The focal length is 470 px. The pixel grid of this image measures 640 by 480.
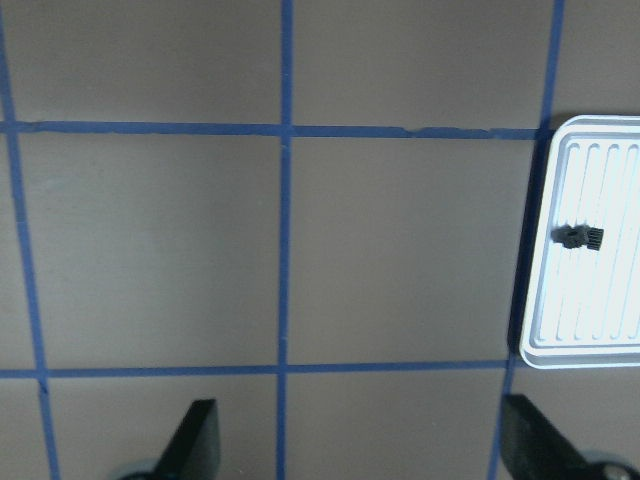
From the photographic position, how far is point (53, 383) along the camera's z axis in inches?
18.33

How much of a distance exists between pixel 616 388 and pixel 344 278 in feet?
1.094

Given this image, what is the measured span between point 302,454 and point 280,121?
0.352 m

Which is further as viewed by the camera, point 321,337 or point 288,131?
point 321,337

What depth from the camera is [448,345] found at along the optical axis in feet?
1.589

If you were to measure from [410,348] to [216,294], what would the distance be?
0.673 ft

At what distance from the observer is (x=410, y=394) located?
0.496m

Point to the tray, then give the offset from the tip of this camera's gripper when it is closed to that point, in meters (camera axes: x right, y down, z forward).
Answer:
[600,324], offset (0.282, 0.031, 0.329)

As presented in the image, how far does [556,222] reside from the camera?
45.6cm

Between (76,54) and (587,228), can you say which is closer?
(76,54)

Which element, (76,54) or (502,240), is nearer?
(76,54)

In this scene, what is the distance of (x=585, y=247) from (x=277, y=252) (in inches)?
12.08

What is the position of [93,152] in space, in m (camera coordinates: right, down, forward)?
(-0.202, -0.077, 0.410)

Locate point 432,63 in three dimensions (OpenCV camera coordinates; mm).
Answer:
(97, -156, 410)

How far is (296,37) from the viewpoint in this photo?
1.301ft

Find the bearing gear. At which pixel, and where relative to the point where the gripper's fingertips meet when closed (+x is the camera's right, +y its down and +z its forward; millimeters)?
[580, 236], offset (237, -61, 288)

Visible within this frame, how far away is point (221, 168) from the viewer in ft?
1.382

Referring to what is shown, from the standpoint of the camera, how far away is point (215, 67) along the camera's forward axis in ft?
1.308

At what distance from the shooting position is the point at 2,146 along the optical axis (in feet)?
1.326
